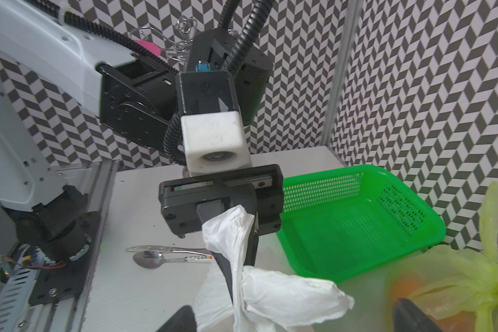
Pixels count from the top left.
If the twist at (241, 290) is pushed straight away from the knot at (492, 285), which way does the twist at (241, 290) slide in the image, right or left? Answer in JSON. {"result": "left"}
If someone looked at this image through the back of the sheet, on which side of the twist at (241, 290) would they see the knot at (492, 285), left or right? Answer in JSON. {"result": "left"}
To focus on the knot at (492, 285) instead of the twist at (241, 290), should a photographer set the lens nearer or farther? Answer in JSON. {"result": "farther"}
